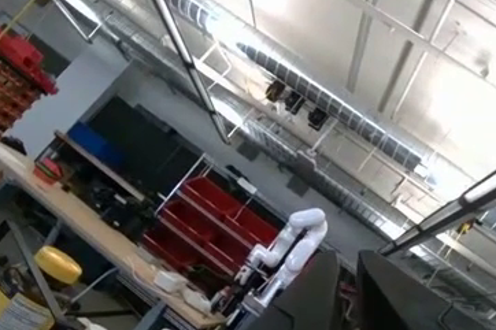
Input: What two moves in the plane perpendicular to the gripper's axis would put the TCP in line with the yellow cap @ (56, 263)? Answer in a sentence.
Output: Go 0.275m left and 0.166m down.
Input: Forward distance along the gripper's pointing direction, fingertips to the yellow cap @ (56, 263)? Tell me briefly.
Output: Still 0.309m.
